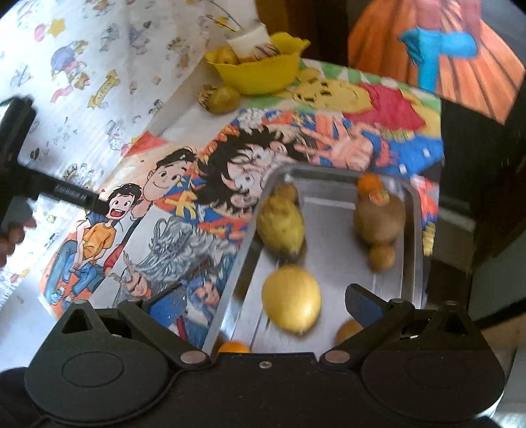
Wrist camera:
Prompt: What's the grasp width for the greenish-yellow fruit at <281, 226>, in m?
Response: 0.052 meters.

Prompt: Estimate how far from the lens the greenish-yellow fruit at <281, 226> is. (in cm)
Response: 24.1 centimeters.

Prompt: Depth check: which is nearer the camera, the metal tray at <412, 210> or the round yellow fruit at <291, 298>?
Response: The round yellow fruit.

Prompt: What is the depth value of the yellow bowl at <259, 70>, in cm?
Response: 38.3 centimeters.

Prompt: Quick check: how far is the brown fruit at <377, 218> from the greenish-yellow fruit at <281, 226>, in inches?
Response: 3.9 inches.

